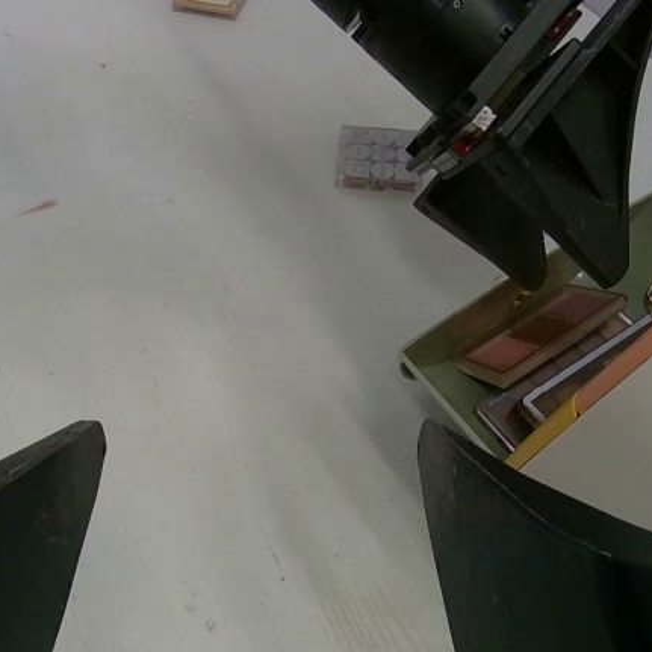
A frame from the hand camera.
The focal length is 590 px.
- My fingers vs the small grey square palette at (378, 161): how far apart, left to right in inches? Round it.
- 3 in to the right.
